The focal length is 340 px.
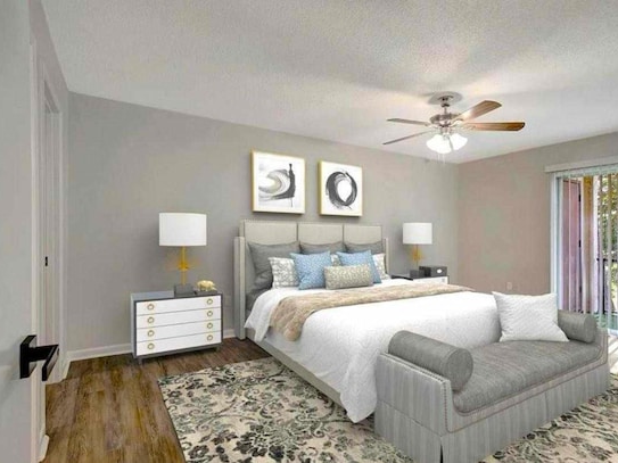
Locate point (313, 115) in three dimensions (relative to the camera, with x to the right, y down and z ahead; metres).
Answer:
(0.05, -1.30, 3.80)

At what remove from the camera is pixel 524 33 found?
226 centimetres

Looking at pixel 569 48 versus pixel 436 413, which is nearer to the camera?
pixel 436 413

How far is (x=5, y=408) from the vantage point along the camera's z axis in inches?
27.4

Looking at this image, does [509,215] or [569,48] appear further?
[509,215]

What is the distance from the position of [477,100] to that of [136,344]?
13.0 feet

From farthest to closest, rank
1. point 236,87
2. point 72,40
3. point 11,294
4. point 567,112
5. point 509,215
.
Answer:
point 509,215, point 567,112, point 236,87, point 72,40, point 11,294

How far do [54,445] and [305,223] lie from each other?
316cm

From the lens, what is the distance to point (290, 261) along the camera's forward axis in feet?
12.4

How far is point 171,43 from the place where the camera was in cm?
242

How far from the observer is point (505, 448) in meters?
1.92

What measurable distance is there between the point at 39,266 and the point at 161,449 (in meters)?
1.21

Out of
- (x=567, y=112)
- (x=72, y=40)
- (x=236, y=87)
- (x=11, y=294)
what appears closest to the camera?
(x=11, y=294)

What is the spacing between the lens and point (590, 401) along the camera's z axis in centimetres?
245

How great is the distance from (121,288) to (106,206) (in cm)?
84

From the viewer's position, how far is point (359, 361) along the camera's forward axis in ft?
6.73

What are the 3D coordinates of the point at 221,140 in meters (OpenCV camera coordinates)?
(-1.04, -1.08, 4.01)

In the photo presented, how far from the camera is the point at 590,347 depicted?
2429 mm

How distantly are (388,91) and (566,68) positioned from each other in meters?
1.37

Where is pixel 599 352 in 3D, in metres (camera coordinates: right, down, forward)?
(2.07, 0.86, 2.46)

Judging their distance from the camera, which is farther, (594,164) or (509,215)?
(509,215)

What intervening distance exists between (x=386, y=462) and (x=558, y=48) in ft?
9.56

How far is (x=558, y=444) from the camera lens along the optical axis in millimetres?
1959
